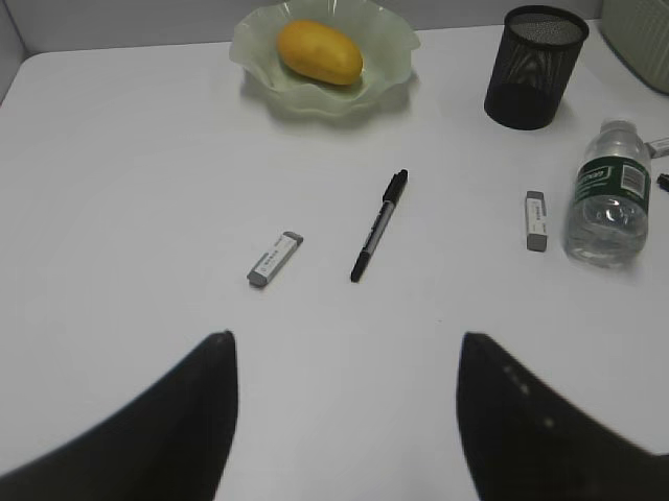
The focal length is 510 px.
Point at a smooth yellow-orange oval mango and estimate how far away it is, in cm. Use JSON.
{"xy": [315, 49], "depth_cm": 57.4}
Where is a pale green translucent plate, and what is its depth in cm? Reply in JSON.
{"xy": [387, 41], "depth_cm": 61.7}
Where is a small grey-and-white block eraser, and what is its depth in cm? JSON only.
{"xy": [535, 204], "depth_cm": 47.1}
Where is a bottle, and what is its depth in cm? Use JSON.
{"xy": [607, 223], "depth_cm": 40.7}
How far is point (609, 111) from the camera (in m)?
0.582
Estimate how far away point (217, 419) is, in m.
0.104
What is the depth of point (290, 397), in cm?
35.7
